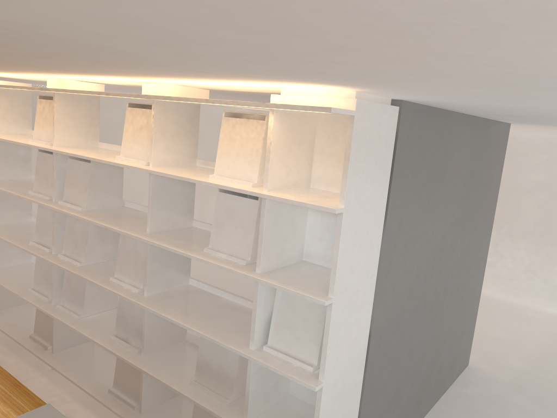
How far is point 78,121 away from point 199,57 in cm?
214

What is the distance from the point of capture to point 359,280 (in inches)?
73.5

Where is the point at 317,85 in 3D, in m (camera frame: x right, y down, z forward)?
(0.12, -0.39, 1.53)

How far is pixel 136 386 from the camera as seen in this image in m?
2.62

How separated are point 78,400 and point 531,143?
4.73 metres

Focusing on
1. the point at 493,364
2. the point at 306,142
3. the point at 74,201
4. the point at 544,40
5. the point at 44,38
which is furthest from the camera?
the point at 493,364

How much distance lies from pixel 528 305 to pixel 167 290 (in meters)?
4.22

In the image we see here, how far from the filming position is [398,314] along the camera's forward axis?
227 centimetres

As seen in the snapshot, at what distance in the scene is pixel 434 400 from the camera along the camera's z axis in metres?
3.09

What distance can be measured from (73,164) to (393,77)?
7.44 ft

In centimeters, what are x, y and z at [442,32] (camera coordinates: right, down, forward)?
(19, -21, 57)

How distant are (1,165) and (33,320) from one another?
3.74 ft

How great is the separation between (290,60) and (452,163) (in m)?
1.77

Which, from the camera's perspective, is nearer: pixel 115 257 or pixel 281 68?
pixel 281 68

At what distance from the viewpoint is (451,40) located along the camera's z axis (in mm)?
610

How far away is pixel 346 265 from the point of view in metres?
1.75

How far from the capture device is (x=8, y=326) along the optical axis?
11.1ft

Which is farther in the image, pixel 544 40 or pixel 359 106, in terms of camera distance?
pixel 359 106

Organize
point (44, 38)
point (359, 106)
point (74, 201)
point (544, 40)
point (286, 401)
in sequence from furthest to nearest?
point (74, 201) > point (286, 401) > point (359, 106) > point (44, 38) > point (544, 40)

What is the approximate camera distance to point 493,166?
3177 mm

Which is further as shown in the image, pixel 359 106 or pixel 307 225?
pixel 307 225

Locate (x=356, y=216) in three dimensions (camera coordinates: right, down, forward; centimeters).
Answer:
(28, 3, 174)

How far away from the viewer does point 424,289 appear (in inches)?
98.8
